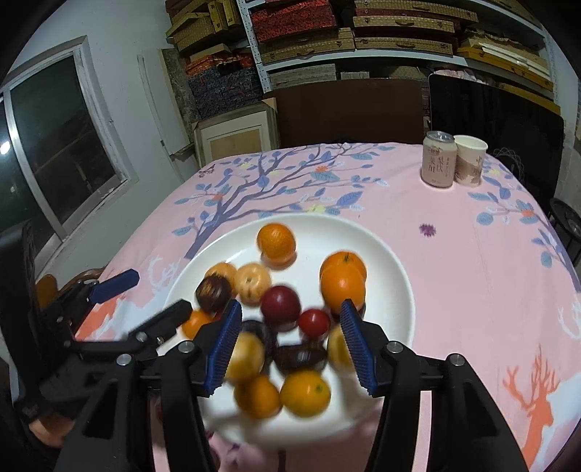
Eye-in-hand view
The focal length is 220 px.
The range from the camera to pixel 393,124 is 98 cm.
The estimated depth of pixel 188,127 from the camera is 134 cm.
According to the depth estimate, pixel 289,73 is 100 cm from the camera.
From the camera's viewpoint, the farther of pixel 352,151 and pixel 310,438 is pixel 352,151.
